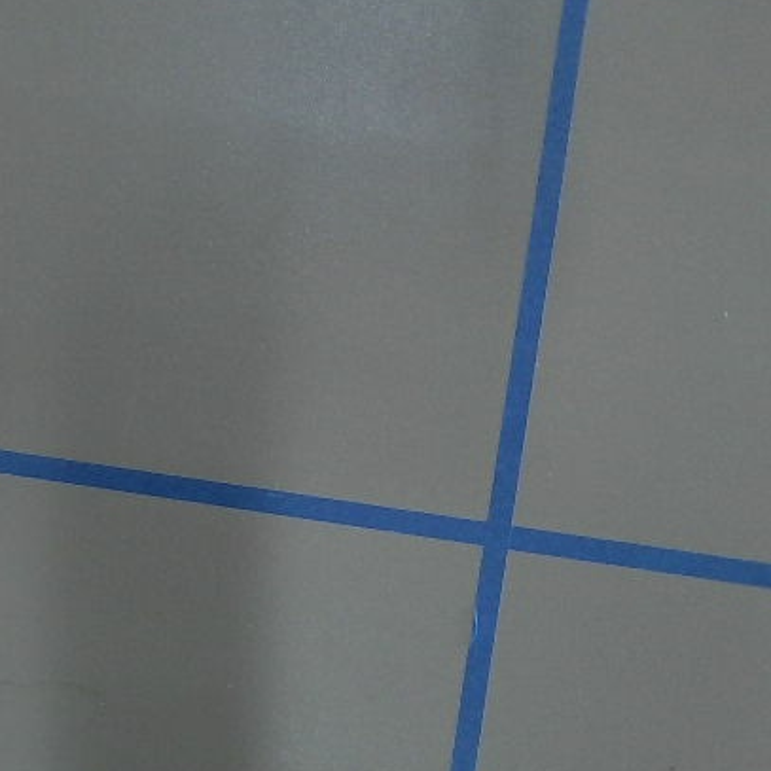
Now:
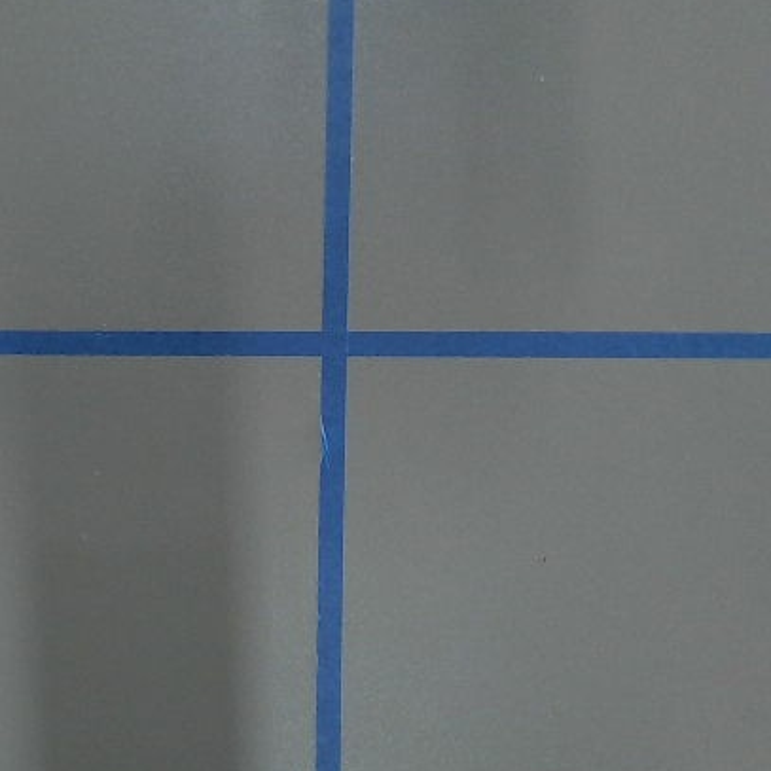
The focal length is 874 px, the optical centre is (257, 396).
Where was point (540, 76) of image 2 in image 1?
[725, 313]
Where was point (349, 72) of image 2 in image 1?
[545, 282]
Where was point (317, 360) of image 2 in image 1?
[477, 549]
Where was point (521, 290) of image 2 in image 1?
[682, 511]
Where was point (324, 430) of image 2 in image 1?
[477, 617]
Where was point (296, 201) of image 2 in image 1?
[478, 396]
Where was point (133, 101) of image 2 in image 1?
[334, 278]
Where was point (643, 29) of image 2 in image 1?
out of view
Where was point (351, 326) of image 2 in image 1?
[516, 521]
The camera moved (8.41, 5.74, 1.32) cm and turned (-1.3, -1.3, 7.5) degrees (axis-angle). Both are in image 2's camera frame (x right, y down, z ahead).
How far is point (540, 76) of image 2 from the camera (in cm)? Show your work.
Same point in image 1: (725, 313)
Lens distortion: small
Corrected for the turn = (725, 313) rotated by (1.3, 1.3, -7.5) degrees = (736, 229)
Disparity in x = 736 − 540 = 196 px
Pixels from centre = 736 − 257 = 479 px
Depth = (focal length × move right − pixels from centre × move ahead) ÷ disparity = (874 × 8.41 − 479 × 1.32) ÷ 196 = (7350.34 − 632.28) ÷ 196 = 6718.06 ÷ 196 = 34.3 cm
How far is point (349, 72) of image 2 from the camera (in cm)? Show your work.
Same point in image 1: (545, 282)
Lens distortion: small
Corrected for the turn = (545, 282) rotated by (1.3, 1.3, -7.5) degrees = (549, 222)
Disparity in x = 549 − 349 = 200 px
Pixels from centre = 549 − 257 = 292 px
Depth = (focal length × move right − pixels from centre × move ahead) ÷ disparity = (874 × 8.41 − 292 × 1.32) ÷ 200 = (7350.34 − 385.44) ÷ 200 = 6964.9 ÷ 200 = 34.8 cm
